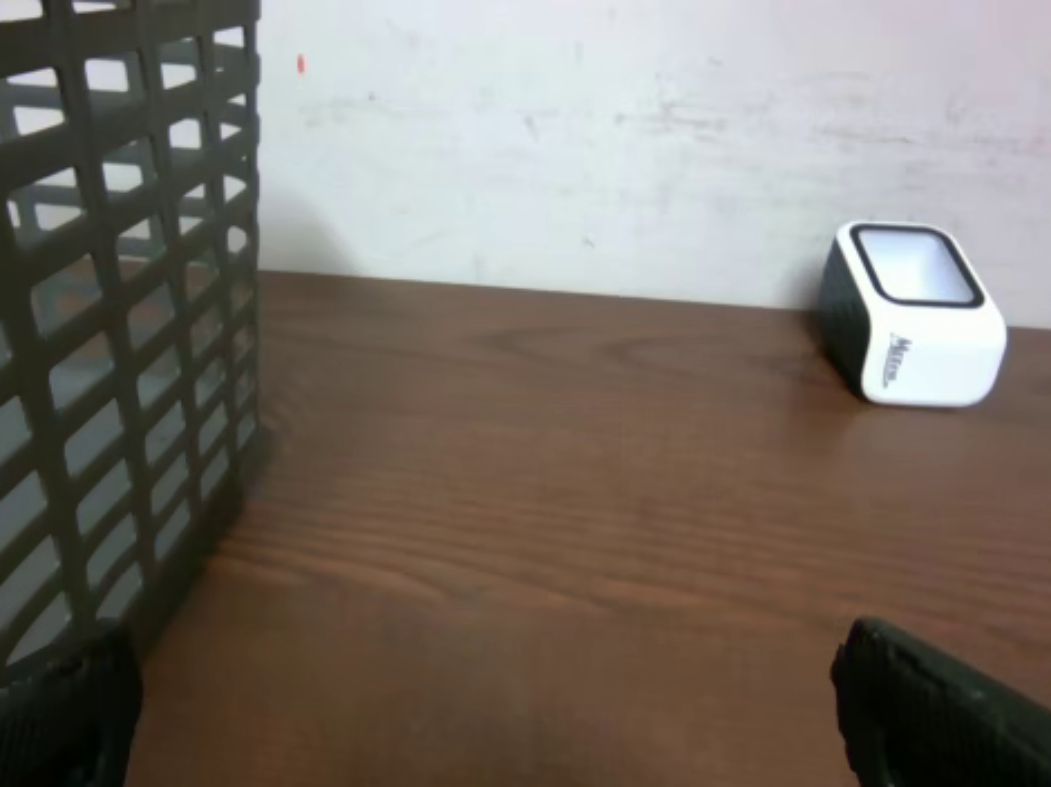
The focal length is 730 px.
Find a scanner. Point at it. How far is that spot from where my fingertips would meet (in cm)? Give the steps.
Where the fingertips would meet: pixel (472, 661), depth ≈ 9.5 cm
Scanner: pixel (913, 314), depth ≈ 44.3 cm
Ahead = object depth - fingertip depth = 44.3 - 9.5 = 34.8 cm
Right of the fingertips ≈ 26.7 cm
Down from the fingertips ≈ -8.9 cm
Straight-line distance = sqrt(ahead^2 + right^2 + down^2) = sqrt(34.8^2 + 26.7^2 + (-8.9)^2) = 44.8 cm
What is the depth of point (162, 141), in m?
0.217
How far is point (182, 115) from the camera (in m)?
0.228
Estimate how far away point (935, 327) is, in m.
0.440
